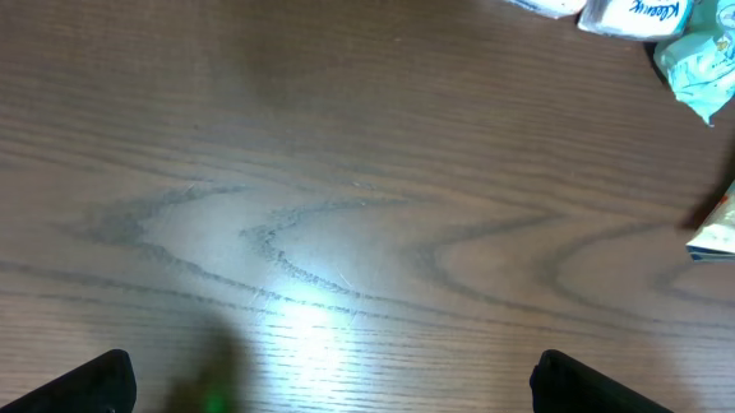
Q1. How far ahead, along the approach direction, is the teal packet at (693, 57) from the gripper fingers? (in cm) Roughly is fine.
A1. ~19 centimeters

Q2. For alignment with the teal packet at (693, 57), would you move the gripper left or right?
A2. right

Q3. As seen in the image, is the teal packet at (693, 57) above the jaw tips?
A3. yes

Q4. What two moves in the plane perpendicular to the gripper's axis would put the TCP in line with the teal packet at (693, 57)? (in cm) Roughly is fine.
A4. right by 22 centimeters, then up by 6 centimeters

